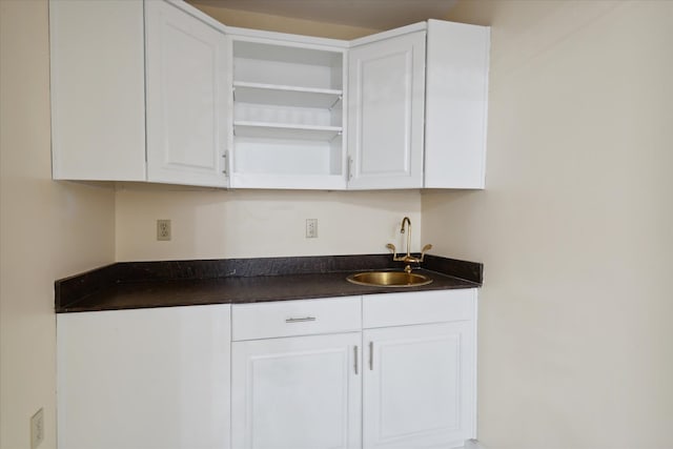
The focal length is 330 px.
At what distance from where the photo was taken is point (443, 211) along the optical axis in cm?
206

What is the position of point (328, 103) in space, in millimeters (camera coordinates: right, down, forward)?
(-47, -715, 1974)

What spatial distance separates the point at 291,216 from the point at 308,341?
82 centimetres

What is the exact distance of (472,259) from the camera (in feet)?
5.94

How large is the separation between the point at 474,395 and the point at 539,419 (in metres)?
0.39

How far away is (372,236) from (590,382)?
1.32m

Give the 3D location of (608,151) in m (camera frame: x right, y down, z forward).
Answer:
(0.90, -0.24, 1.11)

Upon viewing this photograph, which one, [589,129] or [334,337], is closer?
[589,129]

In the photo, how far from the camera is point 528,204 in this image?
1.44 meters

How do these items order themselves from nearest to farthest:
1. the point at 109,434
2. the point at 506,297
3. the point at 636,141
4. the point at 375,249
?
the point at 636,141, the point at 109,434, the point at 506,297, the point at 375,249

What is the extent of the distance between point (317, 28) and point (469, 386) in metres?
2.23

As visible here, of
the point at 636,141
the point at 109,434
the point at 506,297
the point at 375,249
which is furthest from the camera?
the point at 375,249

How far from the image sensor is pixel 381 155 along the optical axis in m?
1.76

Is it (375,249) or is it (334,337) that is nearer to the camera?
(334,337)

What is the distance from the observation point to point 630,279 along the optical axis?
3.44ft

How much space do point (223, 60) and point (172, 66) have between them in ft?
0.91

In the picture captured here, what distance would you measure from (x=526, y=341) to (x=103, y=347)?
1.75m

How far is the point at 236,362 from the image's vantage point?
1.44 m

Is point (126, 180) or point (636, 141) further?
point (126, 180)

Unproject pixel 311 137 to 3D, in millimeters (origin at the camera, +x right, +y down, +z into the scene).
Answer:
(-149, -525, 2008)

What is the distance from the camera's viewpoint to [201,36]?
1539 mm

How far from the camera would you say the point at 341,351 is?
157 centimetres

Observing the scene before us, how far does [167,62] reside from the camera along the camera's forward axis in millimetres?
1423
